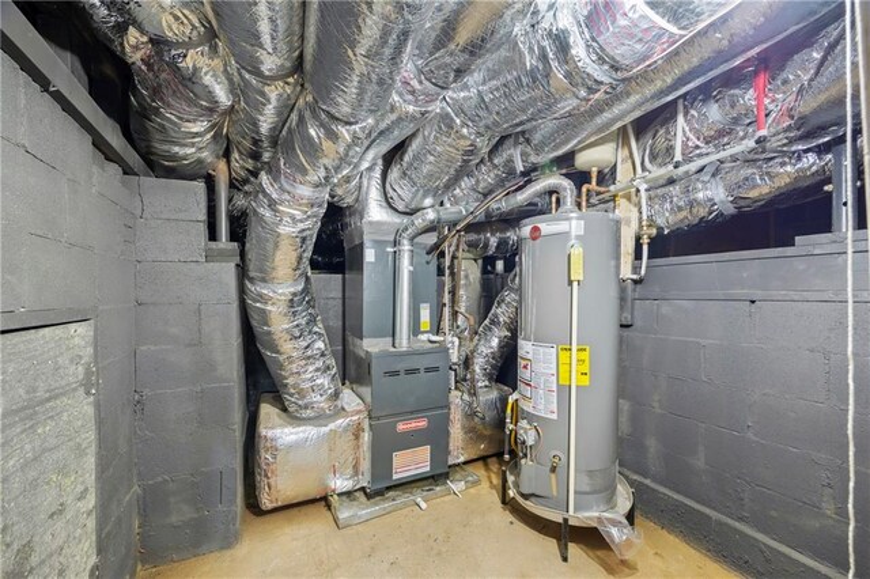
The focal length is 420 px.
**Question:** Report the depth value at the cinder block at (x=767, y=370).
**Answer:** 113.8cm

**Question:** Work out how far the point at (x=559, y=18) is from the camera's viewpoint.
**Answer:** 76.1cm

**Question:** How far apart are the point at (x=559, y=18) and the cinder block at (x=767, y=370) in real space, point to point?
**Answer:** 104.8cm

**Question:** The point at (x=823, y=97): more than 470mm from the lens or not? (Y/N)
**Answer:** Y

